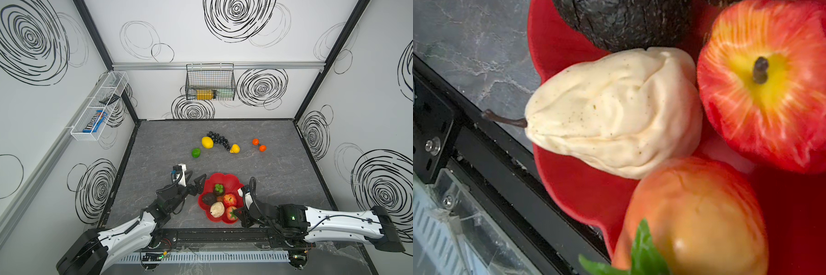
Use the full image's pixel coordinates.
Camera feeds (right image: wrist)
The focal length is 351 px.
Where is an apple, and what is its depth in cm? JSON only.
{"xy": [787, 84], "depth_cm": 12.0}
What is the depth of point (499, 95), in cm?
29.9
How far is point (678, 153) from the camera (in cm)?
16.4
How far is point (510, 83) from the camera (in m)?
0.30
